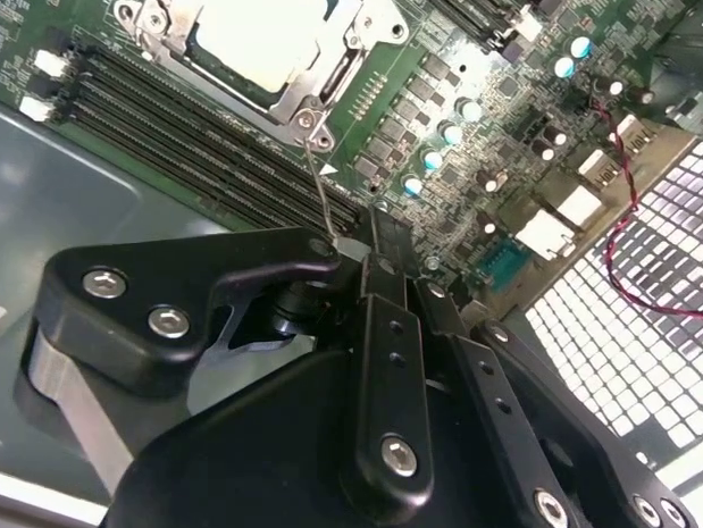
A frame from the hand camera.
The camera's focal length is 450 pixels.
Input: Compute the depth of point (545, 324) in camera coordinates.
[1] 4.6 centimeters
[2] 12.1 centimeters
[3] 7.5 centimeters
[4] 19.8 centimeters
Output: 4
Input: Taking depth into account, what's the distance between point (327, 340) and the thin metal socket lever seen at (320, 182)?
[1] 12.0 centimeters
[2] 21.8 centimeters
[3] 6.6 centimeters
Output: 1
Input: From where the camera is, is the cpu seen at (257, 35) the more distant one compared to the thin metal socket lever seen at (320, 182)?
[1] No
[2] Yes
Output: 1
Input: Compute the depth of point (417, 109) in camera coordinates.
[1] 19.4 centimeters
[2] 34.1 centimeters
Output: 1
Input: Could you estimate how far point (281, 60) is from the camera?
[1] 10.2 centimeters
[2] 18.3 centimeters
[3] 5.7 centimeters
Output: 2
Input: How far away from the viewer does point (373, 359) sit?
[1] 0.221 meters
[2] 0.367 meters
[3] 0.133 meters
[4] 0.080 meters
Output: 4
